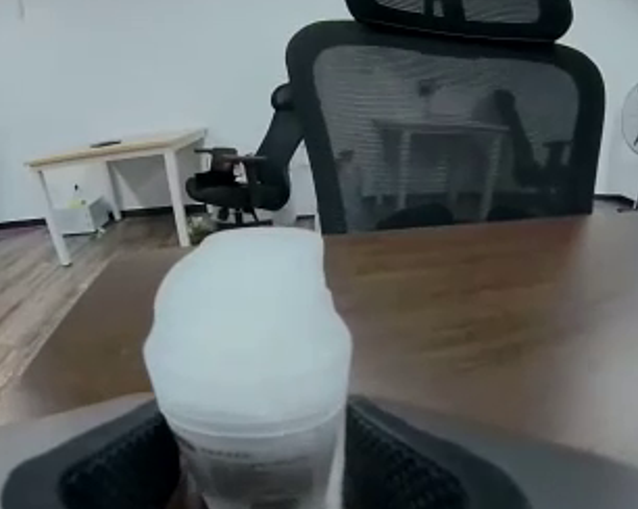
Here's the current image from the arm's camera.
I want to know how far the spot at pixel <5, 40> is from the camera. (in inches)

62.2 in

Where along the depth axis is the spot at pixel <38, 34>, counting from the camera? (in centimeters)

165.6 cm

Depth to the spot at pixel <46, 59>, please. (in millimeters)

1770 mm

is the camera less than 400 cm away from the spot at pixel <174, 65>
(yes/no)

yes

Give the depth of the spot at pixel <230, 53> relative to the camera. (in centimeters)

207.2 cm

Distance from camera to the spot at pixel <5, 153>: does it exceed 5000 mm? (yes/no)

no

